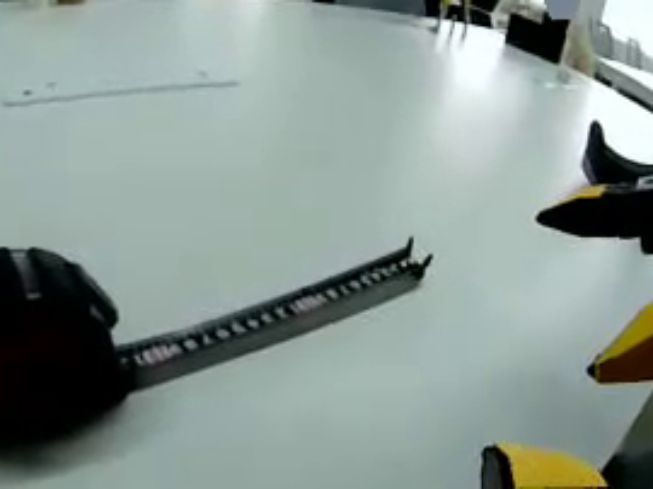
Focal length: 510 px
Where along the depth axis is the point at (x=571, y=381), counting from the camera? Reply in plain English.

Measured from the camera, the point at (x=571, y=381) is 33.2 cm away.

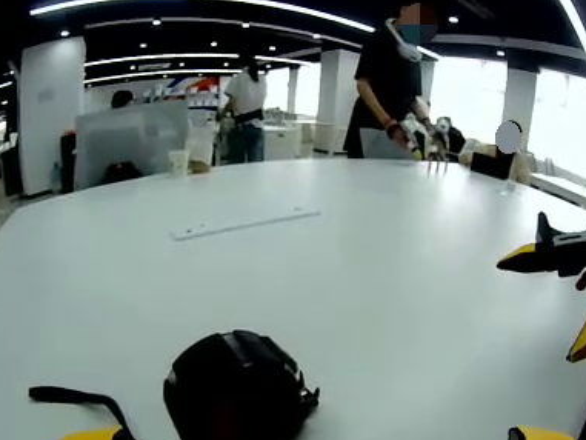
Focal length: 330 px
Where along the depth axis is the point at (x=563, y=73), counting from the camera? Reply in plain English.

Measured from the camera, the point at (x=563, y=73) is 338.1 cm away.

